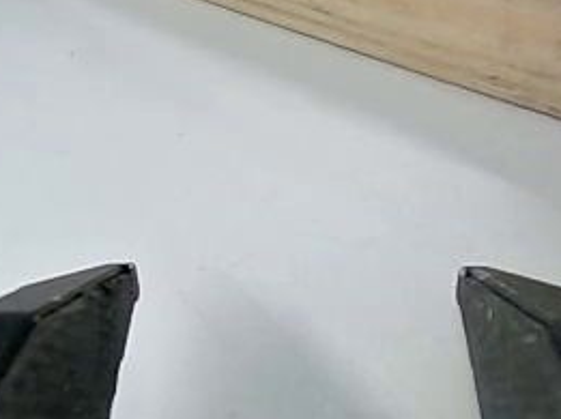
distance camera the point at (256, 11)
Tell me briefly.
Depth: 159 mm.
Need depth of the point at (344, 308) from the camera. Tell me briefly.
About 110 mm.
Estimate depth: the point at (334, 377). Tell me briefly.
The camera is 103 mm from the point at (334, 377).
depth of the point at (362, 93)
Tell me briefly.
Roughly 139 mm from the viewpoint.
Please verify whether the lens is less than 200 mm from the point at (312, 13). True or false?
true
